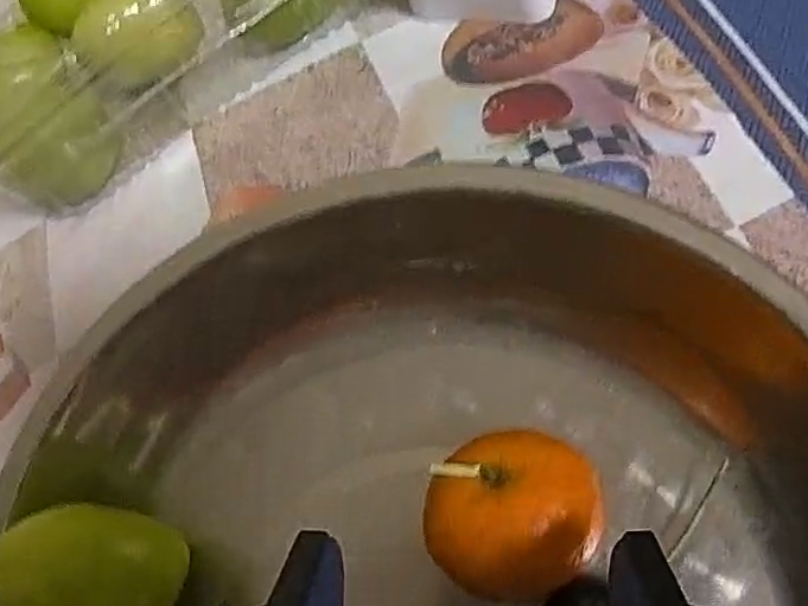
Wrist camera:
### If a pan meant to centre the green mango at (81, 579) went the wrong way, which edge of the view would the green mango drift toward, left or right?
Left

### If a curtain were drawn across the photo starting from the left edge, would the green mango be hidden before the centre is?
Yes

